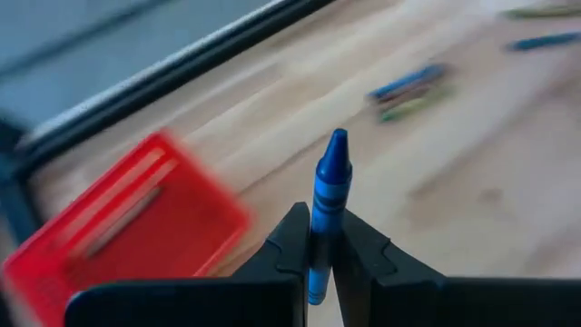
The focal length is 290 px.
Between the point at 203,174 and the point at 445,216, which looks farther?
the point at 445,216

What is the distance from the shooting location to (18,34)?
4.474 ft

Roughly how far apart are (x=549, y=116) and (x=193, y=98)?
380 millimetres

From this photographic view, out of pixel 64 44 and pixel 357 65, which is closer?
pixel 357 65

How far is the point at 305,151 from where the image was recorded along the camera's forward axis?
298 mm

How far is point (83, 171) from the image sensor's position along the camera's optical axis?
294 mm

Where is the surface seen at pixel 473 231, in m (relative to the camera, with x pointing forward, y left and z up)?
(0.274, -0.170, -0.061)

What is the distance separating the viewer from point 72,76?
1292mm

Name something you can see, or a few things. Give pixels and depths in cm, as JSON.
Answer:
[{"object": "red bin", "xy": [123, 222], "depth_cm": 27.0}]

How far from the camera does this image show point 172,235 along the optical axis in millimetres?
272

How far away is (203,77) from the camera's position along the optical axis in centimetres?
32.3

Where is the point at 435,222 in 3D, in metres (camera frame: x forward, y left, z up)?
(0.277, -0.135, -0.053)

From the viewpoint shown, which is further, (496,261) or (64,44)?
(64,44)

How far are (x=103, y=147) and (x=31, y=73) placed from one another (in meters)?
1.454

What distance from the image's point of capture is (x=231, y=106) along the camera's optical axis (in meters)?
0.313

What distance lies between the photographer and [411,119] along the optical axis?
12.12 inches

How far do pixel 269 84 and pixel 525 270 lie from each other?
0.305m

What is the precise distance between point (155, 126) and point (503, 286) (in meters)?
0.325
